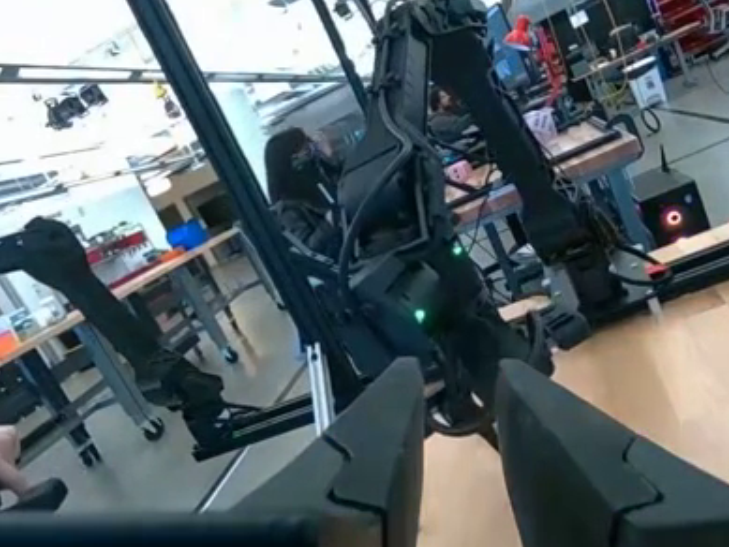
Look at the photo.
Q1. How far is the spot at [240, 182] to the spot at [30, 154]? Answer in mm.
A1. It comes to 4891 millimeters.

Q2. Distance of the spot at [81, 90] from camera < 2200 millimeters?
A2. No

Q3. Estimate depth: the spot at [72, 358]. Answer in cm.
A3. 390.9 centimeters from the camera.

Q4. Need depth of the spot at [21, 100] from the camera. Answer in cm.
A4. The depth is 489.6 centimeters.

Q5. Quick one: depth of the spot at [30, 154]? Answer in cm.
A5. Looks like 494.4 centimeters.

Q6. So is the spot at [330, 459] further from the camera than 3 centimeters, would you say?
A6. Yes

